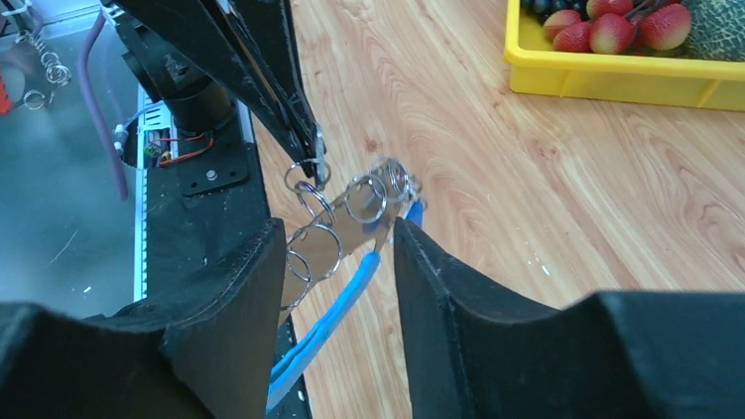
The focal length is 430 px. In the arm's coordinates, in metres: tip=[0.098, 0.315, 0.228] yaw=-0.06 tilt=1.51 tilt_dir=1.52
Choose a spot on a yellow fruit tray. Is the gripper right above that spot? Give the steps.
Yellow fruit tray: at (674, 81)
Going straight down, the gripper lands at: (332, 261)
Gap right in the picture ≈ 0.301 m
Gap up in the picture ≈ 0.233 m
Picture right, in the arm's axes = (cos(yaw), sin(yaw)) = (cos(-0.06), sin(-0.06)) = (0.998, -0.060)
Picture up, in the arm's axes = (-sin(yaw), cos(yaw)) = (0.060, 0.998)
Move = gap right * picture right + gap up * picture up = 0.301 * (0.998, -0.060) + 0.233 * (0.060, 0.998) = (0.314, 0.214) m
Goal = tip + move = (0.098, 0.315) + (0.314, 0.214) = (0.412, 0.529) m
Length of the move = sqrt(0.314^2 + 0.214^2) = 0.380 m
Lined up (within 0.02 m)? 0.380 >= 0.02, so no
